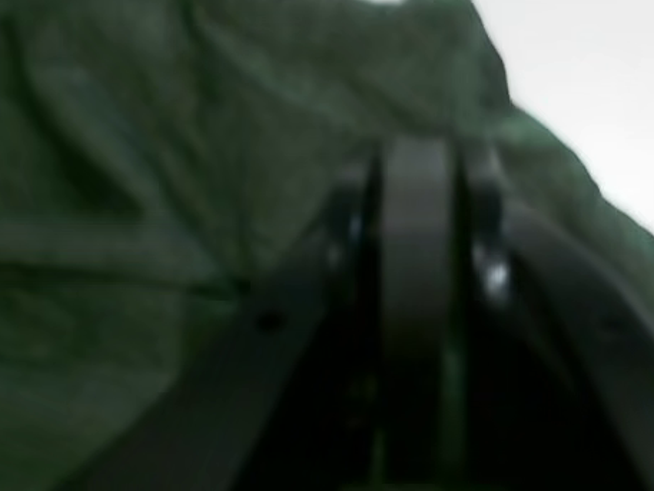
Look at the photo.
distance from camera to pixel x=298, y=291? Use cm. Round it.
=> 9 centimetres
distance from camera to pixel x=65, y=72? Use cm. Round it.
=> 14 centimetres
distance from camera to pixel x=309, y=22? Use cm. Round it.
=> 14 centimetres
distance from camera to pixel x=407, y=314? Use cm. Round it.
=> 9 centimetres
distance from camera to pixel x=242, y=53? Use cm. Round it.
=> 14 centimetres
distance from camera to pixel x=33, y=408? Use cm. Round it.
=> 14 centimetres
Looking at this photo, what's the depth of pixel x=637, y=199? Use cm. Round it.
=> 14 centimetres
Calculate the distance from pixel x=33, y=408 to pixel x=242, y=53. Use cm. Round it.
=> 7 centimetres
